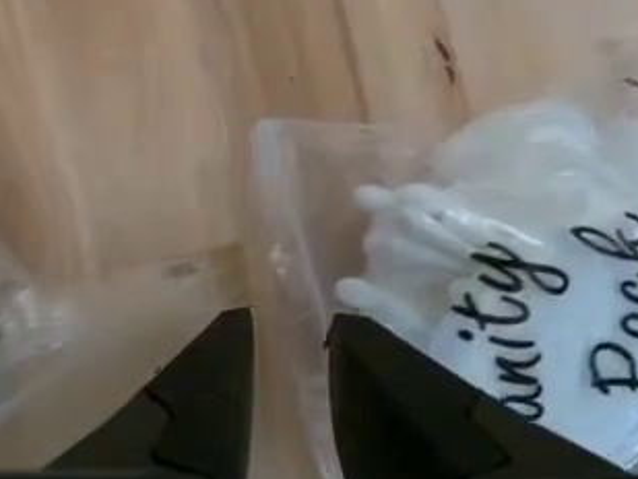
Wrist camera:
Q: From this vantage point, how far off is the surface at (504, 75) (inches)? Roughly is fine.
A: Around 6 inches.
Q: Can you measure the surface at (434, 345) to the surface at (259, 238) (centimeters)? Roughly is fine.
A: Around 4 centimeters.
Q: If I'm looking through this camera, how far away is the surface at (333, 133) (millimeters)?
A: Around 135 millimeters.
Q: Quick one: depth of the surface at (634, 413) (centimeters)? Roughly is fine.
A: Around 13 centimeters.
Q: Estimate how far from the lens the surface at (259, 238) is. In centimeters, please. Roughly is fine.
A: Around 12 centimeters.
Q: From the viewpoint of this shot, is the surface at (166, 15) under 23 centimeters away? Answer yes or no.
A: Yes.
